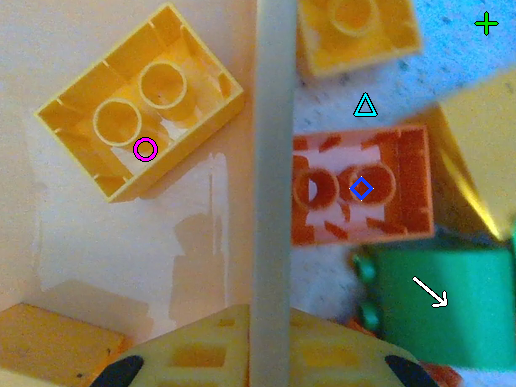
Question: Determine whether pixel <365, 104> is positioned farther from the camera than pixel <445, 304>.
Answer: yep

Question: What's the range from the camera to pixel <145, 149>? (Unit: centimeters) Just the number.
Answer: 10.4

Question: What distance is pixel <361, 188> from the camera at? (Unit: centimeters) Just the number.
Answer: 10.2

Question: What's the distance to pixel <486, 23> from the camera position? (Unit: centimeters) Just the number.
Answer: 11.2

